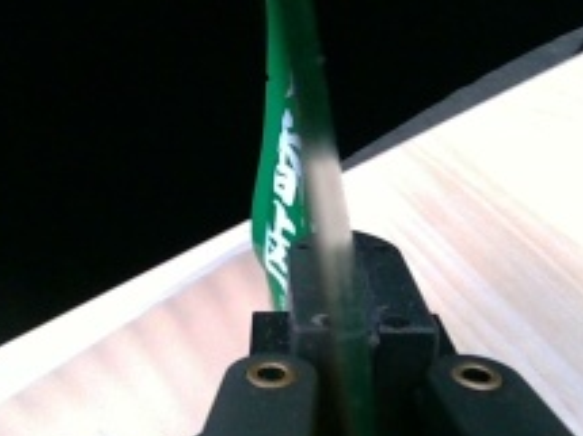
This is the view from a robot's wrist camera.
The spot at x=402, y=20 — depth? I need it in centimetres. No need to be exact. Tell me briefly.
From the lens, the spot at x=402, y=20 is about 105 cm away.
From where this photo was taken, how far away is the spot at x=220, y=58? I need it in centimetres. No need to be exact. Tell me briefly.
The camera is separated from the spot at x=220, y=58 by 88 cm.
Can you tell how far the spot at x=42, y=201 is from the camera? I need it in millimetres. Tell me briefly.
In this image, the depth of the spot at x=42, y=201 is roughly 863 mm.
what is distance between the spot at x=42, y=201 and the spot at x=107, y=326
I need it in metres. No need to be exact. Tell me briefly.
The straight-line distance between the spot at x=42, y=201 and the spot at x=107, y=326 is 0.74 m.
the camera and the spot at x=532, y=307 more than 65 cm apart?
No.
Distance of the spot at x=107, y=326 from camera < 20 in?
Yes.
